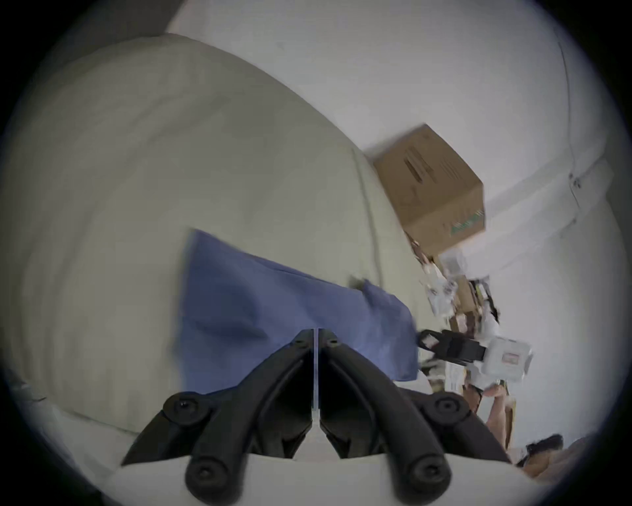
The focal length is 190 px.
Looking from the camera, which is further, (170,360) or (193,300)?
(193,300)

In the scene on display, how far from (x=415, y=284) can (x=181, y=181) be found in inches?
29.20

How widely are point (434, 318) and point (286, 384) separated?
879 mm

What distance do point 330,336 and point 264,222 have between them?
0.590 feet

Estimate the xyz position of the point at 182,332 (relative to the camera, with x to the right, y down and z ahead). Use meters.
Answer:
(-0.106, 0.063, 0.116)

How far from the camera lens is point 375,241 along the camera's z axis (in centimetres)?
49.4

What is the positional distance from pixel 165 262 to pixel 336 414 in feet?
0.549

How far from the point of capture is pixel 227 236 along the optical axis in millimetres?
187

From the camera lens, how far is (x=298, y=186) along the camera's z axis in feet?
1.088

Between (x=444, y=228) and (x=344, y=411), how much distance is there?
42.86 inches

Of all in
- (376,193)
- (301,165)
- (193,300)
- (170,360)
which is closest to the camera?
(170,360)

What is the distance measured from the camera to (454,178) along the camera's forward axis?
29.96 inches

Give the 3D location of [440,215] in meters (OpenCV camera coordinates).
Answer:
(0.622, -0.189, 0.791)

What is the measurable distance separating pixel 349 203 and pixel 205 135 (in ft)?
1.209

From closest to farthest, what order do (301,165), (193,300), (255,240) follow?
1. (193,300)
2. (255,240)
3. (301,165)

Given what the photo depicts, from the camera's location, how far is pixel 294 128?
0.456 m

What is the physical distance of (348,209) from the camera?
1.493 feet

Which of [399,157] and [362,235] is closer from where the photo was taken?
[362,235]

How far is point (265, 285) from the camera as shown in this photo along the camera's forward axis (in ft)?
0.621

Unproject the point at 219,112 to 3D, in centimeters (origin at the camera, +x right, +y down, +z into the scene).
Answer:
(-18.2, -26.6, 25.6)

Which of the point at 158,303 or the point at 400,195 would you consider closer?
the point at 158,303

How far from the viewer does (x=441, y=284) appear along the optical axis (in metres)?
0.838

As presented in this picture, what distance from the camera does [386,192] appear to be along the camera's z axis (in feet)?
3.490
